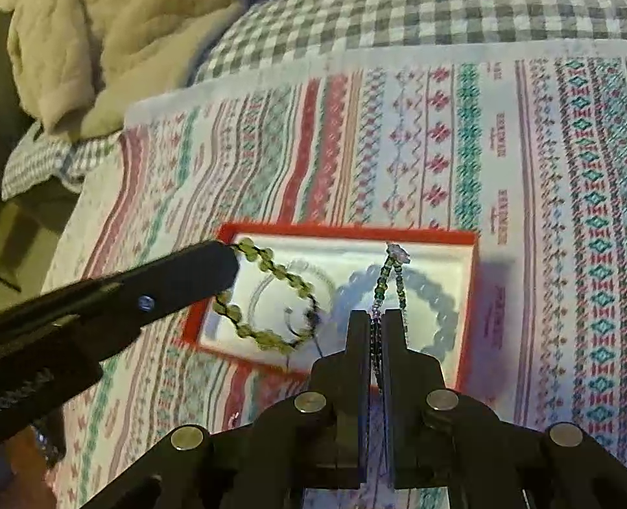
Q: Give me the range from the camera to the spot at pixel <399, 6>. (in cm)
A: 37.6cm.
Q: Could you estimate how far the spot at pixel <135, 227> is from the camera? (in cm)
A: 46.6cm.
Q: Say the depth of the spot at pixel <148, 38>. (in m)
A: 0.585m.
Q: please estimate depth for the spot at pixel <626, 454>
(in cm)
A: 15.8cm.
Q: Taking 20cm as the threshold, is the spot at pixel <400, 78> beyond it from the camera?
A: Yes.
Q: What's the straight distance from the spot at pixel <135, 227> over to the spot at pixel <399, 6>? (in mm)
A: 409mm.
